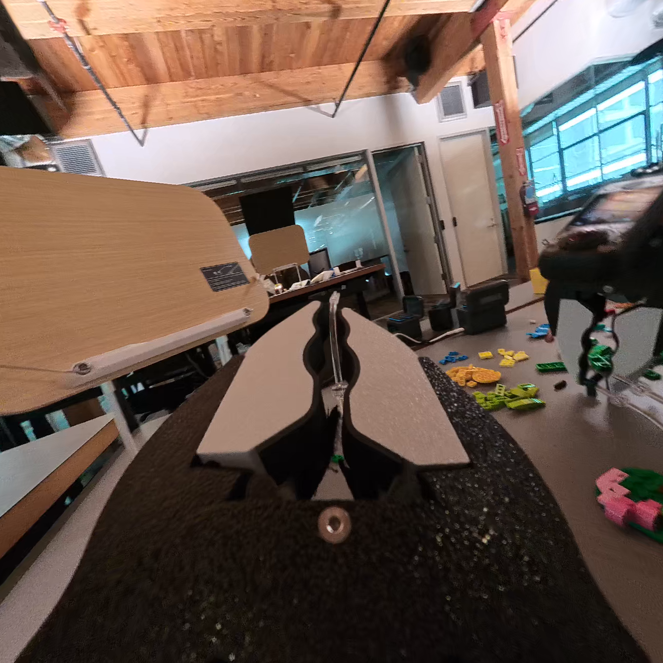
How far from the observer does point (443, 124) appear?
429.4cm

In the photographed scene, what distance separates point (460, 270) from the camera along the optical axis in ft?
15.345

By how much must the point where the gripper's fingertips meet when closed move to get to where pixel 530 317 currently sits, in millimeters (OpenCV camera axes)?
(378, -17, 386)

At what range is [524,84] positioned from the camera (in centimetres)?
396.2

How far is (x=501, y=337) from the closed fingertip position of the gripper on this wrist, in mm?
448

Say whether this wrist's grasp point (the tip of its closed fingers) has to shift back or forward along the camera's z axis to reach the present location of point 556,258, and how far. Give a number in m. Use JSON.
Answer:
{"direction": "forward", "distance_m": 0.048}

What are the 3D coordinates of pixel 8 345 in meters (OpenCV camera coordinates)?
(-0.265, 0.011, 0.228)

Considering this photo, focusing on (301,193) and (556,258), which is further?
(301,193)

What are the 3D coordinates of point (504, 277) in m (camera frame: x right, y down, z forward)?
(2.914, -0.903, 4.680)

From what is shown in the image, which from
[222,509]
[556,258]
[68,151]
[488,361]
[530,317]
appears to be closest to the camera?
[222,509]

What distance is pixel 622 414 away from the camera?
0.789ft

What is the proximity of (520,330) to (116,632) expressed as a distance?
1.874 feet

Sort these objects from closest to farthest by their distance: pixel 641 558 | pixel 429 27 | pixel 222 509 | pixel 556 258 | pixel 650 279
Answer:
pixel 222 509 → pixel 641 558 → pixel 556 258 → pixel 650 279 → pixel 429 27

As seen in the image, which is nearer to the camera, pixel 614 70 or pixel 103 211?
pixel 103 211

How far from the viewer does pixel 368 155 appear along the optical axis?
3.967 metres

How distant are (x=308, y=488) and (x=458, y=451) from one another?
224 mm

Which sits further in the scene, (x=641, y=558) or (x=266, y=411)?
(x=641, y=558)

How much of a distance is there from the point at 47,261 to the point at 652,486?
1.658ft

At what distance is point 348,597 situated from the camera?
0.136 ft

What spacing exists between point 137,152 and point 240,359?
14.181ft

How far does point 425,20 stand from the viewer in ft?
11.005

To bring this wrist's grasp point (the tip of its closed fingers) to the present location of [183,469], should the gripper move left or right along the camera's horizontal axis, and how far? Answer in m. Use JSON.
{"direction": "left", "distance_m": 0.033}

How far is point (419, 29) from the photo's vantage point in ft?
11.414

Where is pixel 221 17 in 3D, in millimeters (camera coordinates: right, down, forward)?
(-887, -2530, 2243)

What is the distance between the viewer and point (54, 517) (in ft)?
1.165

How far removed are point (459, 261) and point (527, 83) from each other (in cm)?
251.3

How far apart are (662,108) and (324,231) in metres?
4.782
